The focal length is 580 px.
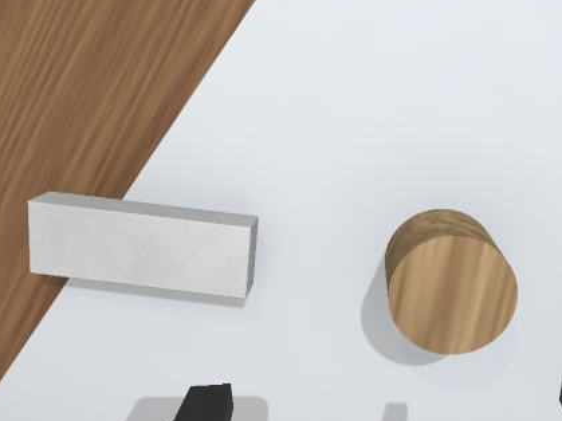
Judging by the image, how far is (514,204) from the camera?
200mm

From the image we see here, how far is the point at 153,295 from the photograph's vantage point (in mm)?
228

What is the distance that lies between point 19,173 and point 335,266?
0.399 ft

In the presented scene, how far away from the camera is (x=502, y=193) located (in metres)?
0.199

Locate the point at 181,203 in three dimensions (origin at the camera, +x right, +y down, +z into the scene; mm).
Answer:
(-36, -3, 217)

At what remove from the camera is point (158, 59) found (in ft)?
0.675

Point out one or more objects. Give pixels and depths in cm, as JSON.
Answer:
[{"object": "cylinder", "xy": [448, 283], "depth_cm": 17.8}, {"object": "block", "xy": [142, 244], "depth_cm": 20.6}]

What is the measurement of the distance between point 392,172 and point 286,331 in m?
0.074

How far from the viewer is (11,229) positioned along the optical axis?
9.09 inches

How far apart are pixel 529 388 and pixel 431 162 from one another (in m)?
0.097

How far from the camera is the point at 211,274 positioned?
20.6 cm

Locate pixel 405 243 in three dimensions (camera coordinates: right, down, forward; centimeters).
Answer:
(4.1, 1.1, 18.7)

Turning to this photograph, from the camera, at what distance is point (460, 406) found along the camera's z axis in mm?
223

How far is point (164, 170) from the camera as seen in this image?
0.703ft
